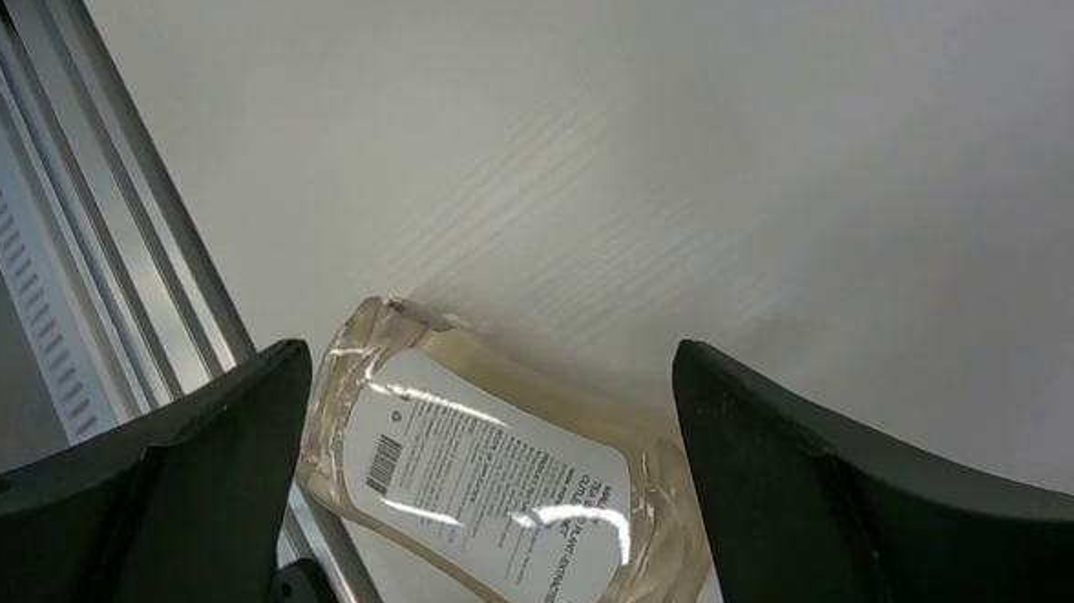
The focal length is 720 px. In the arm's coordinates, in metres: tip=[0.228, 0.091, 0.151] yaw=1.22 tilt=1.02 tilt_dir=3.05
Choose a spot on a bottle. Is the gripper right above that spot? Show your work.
Bottle: pixel (497, 499)
Where the gripper would land: (631, 347)
Offset right in the picture ≈ -0.038 m
Offset up in the picture ≈ -0.052 m
Picture right, in the arm's axes = (cos(yaw), sin(yaw)) = (cos(1.22), sin(1.22)) = (0.344, 0.939)
Picture up, in the arm's axes = (-sin(yaw), cos(yaw)) = (-0.939, 0.344)
Move = offset right × picture right + offset up × picture up = -0.038 × (0.344, 0.939) + (-0.052) × (-0.939, 0.344) = (0.036, -0.054) m
Target = tip + move = (0.228, 0.091) + (0.036, -0.054) = (0.264, 0.037) m
Distance to move = √(0.036² + (-0.054)²) = 0.065 m
Lined up (within 0.02 m)? 0.065 ≥ 0.02, so no
